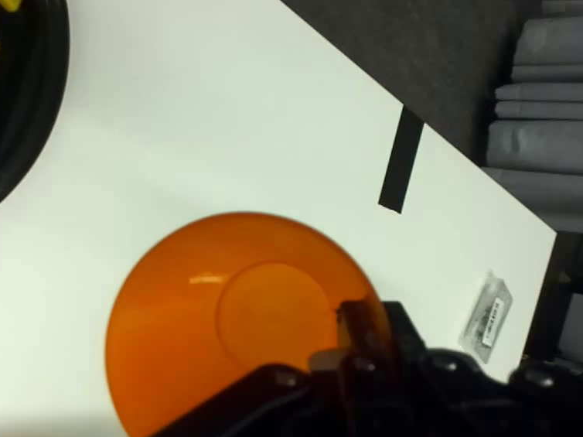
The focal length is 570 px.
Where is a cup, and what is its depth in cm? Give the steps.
Pixel: (199, 327)
Edges: (104, 359), (345, 253)
Span in pixels = √((345 - 104)² + (359 - 253)²) = 263 px
True span ≈ 8.6 cm
Distance from the camera = focal length · true span / span in pixels = 570 · 8.6 / 263 = 18.6 cm
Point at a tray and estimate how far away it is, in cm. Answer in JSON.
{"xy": [22, 141], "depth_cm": 33.1}
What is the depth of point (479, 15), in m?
2.106
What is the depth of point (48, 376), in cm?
39.4
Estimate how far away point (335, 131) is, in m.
0.550
